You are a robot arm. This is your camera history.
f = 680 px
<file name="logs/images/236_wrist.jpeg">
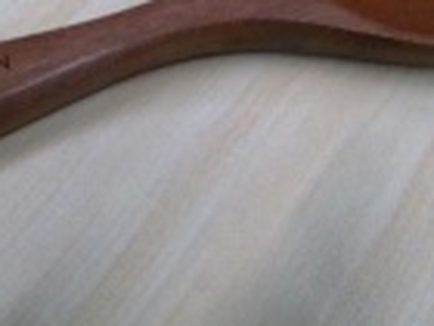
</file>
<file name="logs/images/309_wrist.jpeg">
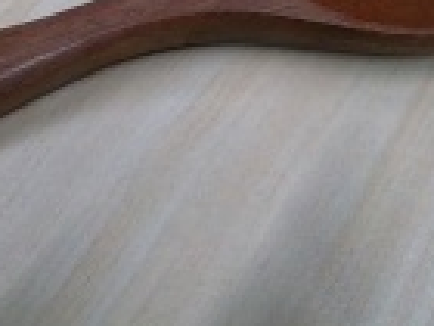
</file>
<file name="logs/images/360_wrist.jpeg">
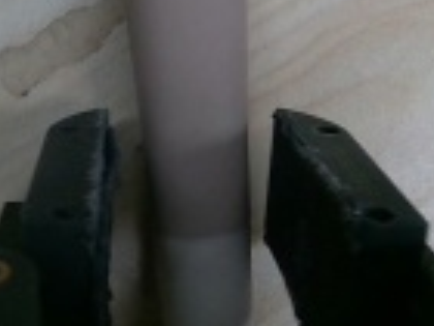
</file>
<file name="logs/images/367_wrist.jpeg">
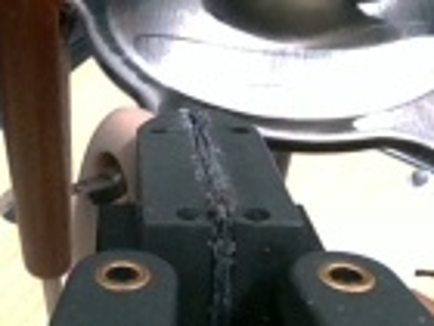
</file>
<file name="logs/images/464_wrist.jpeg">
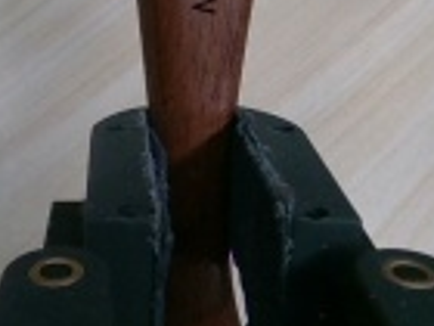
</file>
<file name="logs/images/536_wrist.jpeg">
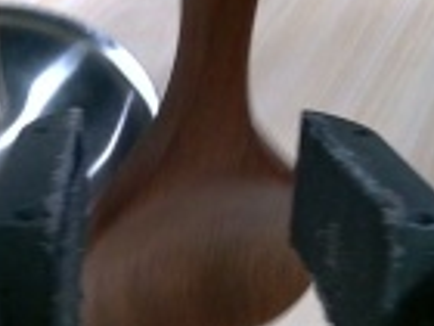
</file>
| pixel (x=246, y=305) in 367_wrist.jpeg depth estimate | 8 cm |
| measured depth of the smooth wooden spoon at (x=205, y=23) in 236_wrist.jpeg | 14 cm |
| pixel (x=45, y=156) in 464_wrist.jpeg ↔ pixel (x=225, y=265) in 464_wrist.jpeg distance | 10 cm |
